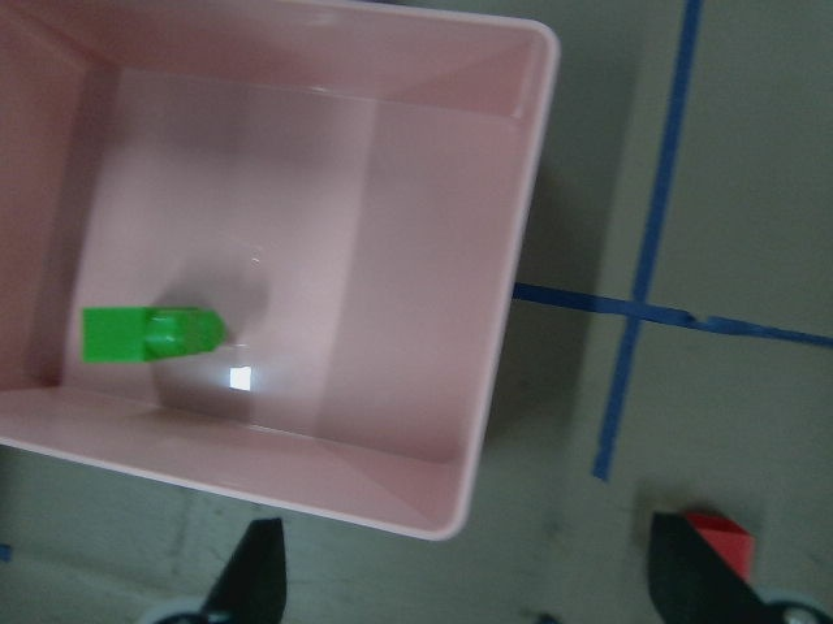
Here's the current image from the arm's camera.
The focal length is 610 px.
Prompt: The green block near (120, 334): how long? Reply in plain English.
Response: The actual length of the green block near (120, 334) is close to 8.1 cm.

Prompt: distance camera the green block near (120, 334)
Reply in plain English.
Response: As far as I can tell, the green block near (120, 334) is 33.1 cm from the camera.

Prompt: Can I get the width of the green block near (120, 334)? Reply in plain English.
Response: In reality, the green block near (120, 334) is 2.9 cm wide.

